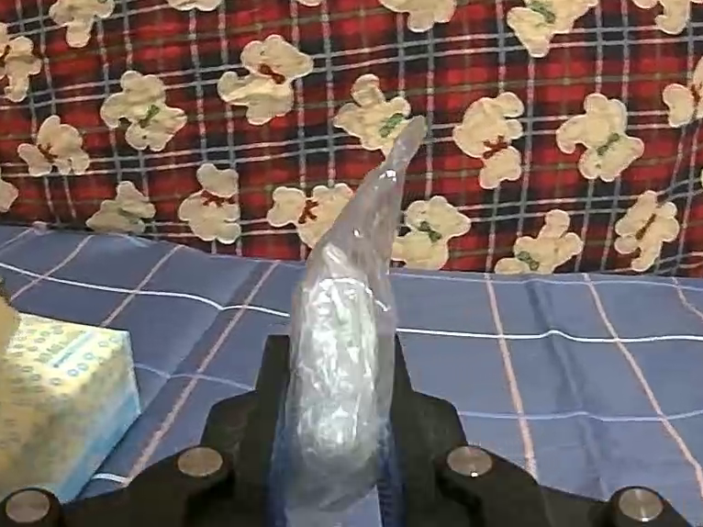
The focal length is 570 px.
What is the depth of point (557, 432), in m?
0.262
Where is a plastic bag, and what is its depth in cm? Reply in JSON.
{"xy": [342, 330], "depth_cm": 9.5}
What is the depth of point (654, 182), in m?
0.429
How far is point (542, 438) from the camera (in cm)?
25.9
